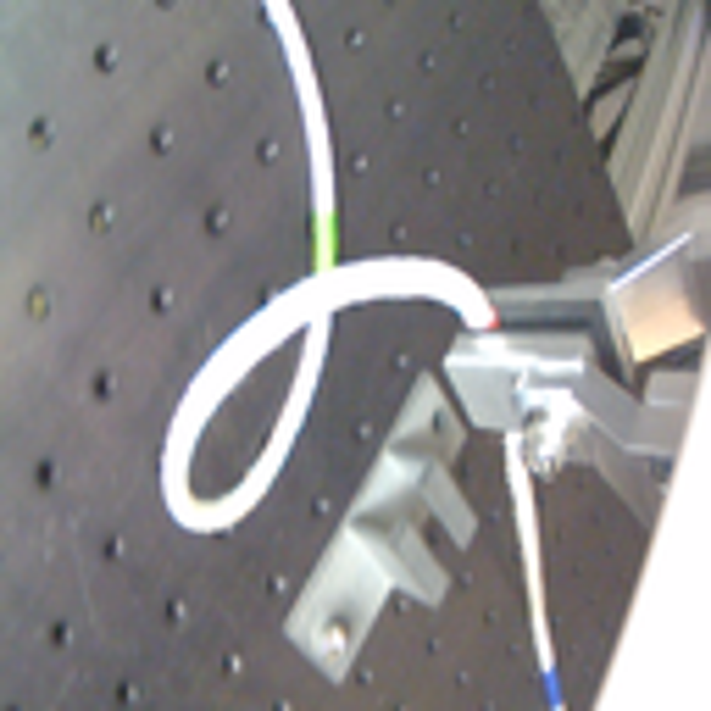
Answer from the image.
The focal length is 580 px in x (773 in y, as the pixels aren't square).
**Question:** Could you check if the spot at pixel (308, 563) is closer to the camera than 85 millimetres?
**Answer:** No

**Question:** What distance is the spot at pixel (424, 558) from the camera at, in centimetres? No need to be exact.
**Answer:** 18 centimetres

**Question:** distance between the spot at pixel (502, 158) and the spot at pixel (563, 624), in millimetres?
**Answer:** 179 millimetres

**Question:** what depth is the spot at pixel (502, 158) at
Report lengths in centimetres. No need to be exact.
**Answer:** 24 centimetres

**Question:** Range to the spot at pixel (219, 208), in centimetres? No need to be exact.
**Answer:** 17 centimetres

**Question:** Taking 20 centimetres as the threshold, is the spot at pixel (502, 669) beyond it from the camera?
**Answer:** Yes

